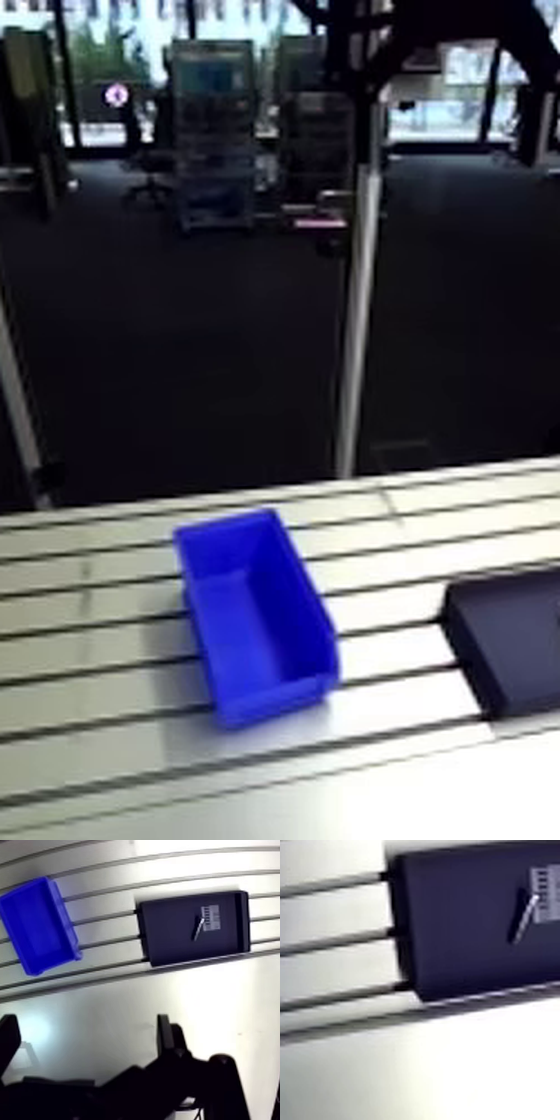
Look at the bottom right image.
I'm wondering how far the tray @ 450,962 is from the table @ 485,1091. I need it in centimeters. It comes to 13 centimeters.
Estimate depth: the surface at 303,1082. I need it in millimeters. Depth: 580 millimeters.
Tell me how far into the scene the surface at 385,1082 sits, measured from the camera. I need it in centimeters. Estimated at 60 centimeters.
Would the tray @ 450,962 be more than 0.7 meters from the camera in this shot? no
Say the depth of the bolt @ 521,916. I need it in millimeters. It's about 575 millimeters away.
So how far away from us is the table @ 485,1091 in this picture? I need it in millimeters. It's roughly 623 millimeters from the lens.
